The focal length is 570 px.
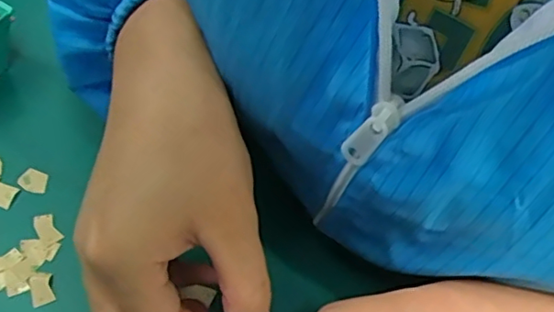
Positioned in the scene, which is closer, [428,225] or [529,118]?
[529,118]

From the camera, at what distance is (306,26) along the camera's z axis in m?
0.208

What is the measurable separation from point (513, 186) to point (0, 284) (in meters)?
0.251

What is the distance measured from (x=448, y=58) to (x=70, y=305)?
0.720ft

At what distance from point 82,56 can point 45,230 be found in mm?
99

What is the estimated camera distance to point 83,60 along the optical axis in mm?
290

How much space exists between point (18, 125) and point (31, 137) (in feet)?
0.048

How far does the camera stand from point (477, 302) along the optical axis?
8.81 inches

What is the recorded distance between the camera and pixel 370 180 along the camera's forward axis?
0.710 ft

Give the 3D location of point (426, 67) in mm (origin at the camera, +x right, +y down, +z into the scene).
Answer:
(51, -30, 200)

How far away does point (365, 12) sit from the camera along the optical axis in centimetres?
19.8

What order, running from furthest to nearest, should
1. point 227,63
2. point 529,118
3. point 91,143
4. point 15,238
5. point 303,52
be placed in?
1. point 91,143
2. point 15,238
3. point 227,63
4. point 303,52
5. point 529,118

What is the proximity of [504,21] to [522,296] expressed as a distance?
0.108 meters

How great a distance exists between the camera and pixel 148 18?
0.850ft

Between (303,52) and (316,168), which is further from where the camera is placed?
(316,168)

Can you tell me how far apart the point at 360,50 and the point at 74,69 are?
6.51 inches

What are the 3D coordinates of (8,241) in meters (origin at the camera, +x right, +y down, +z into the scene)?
(-0.148, 0.047, 0.302)

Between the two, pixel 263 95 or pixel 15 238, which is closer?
pixel 263 95

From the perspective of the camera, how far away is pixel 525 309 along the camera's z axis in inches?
8.63

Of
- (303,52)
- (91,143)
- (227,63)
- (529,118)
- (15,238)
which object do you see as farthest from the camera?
(91,143)

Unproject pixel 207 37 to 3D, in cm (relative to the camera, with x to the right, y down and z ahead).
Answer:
(-2.9, -4.9, 23.8)

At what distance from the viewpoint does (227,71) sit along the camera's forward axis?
237 millimetres

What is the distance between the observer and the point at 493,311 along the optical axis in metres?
0.220
